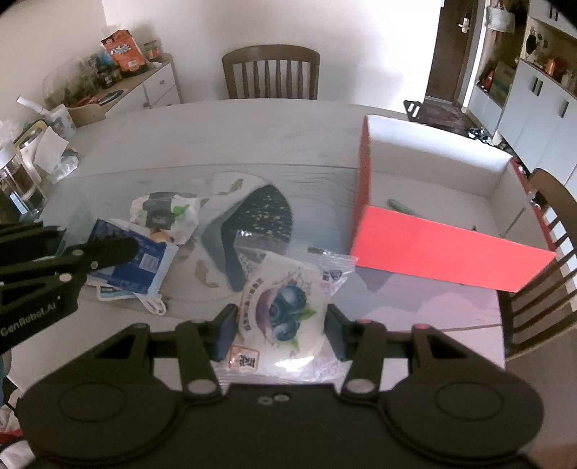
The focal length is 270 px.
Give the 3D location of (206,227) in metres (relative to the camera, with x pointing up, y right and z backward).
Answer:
(0.029, -0.111, -0.386)

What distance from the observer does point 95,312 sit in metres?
0.31

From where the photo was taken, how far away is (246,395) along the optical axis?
53 mm

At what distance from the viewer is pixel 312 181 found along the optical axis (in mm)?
435

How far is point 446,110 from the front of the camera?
2.21m

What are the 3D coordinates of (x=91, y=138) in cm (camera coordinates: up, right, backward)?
(33.2, -58.4, -62.6)

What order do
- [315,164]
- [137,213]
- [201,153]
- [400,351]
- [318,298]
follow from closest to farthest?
[400,351] → [318,298] → [137,213] → [315,164] → [201,153]

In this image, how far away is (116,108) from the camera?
2.493ft

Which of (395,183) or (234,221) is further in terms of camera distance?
(395,183)

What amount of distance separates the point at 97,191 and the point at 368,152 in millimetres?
520

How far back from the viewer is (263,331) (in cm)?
12.9

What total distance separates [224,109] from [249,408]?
27.64 inches

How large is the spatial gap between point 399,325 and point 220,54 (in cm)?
134.7

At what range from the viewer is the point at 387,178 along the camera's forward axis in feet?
1.41

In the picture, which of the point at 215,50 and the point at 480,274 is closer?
the point at 480,274

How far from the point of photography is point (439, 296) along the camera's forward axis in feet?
1.00

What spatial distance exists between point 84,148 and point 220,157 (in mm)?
489

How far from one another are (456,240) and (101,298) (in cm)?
43.4

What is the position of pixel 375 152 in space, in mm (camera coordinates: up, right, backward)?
(158, 156, -411)

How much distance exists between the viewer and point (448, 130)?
6.430 feet

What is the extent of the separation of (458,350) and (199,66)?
1.47 meters

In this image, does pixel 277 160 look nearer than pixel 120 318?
No

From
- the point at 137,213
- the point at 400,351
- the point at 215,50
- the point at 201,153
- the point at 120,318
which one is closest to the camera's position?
the point at 400,351
